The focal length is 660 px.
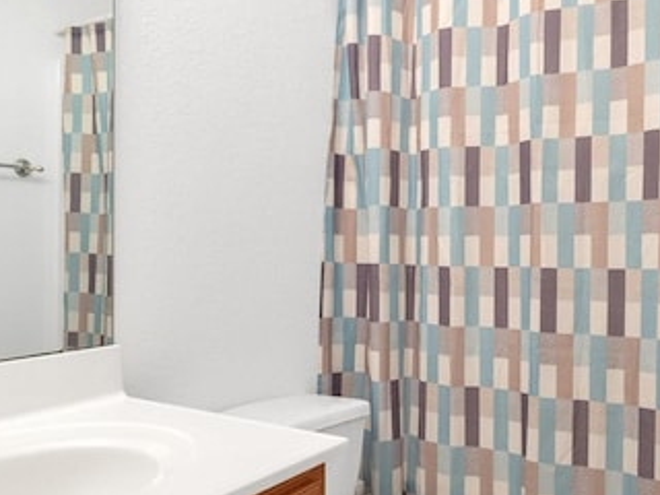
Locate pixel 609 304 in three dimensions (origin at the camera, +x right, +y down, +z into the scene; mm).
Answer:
(669, 136, 1533)

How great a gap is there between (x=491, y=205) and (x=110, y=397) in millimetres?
1021

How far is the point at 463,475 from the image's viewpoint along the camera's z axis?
1751 millimetres

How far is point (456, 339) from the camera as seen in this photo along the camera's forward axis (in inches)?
69.5

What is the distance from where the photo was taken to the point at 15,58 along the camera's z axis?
124 centimetres

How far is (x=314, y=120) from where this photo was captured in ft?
6.20

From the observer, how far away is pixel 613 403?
1.52 metres

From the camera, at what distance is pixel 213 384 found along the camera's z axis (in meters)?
1.59

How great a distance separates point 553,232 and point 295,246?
0.69 metres

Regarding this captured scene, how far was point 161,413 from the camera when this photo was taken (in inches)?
48.2

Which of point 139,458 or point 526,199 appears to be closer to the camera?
point 139,458

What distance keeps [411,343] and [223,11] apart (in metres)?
1.01

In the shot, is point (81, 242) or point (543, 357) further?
point (543, 357)

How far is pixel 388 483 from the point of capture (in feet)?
6.13

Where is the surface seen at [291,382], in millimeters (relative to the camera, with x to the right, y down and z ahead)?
(-102, 375, 1821)

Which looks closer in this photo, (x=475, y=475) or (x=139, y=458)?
(x=139, y=458)

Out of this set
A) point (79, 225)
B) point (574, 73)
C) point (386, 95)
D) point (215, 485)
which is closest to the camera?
point (215, 485)

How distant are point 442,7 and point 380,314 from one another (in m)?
0.86

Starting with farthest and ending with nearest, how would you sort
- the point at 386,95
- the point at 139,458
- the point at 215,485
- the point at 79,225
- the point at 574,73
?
1. the point at 386,95
2. the point at 574,73
3. the point at 79,225
4. the point at 139,458
5. the point at 215,485

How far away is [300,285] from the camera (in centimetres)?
185

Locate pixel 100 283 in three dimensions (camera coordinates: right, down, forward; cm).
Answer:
(-46, 7, 136)

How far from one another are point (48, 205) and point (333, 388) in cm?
94

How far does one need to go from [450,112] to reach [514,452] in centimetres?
92
